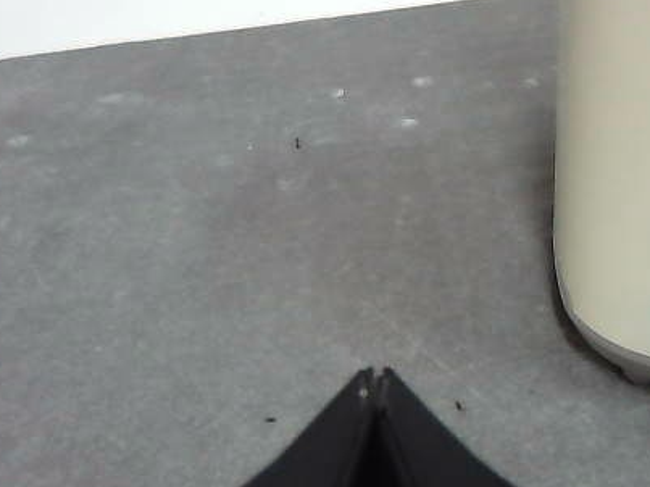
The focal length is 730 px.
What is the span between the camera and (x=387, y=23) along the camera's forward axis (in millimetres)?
661

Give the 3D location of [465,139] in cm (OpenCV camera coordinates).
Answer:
(8.7, -6.5, 45.1)

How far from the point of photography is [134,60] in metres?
0.674

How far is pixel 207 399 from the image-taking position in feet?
0.971

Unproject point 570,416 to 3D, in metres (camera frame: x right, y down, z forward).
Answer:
(0.088, 0.062, 0.257)

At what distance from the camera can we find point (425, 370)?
0.289 meters

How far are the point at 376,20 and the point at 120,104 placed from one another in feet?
0.804

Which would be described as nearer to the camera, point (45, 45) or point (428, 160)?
point (428, 160)

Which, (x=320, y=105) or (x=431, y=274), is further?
(x=320, y=105)

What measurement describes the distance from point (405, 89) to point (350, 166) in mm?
116

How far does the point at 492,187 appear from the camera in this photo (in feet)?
1.305

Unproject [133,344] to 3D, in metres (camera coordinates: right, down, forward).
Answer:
(-0.085, 0.045, 0.332)

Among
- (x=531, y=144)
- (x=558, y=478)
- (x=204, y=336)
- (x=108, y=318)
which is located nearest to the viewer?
(x=558, y=478)

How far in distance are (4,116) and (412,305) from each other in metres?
0.421

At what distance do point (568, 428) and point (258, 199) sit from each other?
23.2cm

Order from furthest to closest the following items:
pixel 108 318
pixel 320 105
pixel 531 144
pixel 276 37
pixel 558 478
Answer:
pixel 276 37 > pixel 320 105 > pixel 531 144 > pixel 108 318 > pixel 558 478

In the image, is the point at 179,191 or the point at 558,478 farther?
the point at 179,191

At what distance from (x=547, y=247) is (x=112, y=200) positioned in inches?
10.23

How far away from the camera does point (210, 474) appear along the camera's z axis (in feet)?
0.865

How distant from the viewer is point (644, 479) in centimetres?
23.1

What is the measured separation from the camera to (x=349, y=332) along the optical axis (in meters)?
0.315

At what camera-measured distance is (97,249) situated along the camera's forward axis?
1.336 ft

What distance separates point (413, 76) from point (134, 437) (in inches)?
14.09
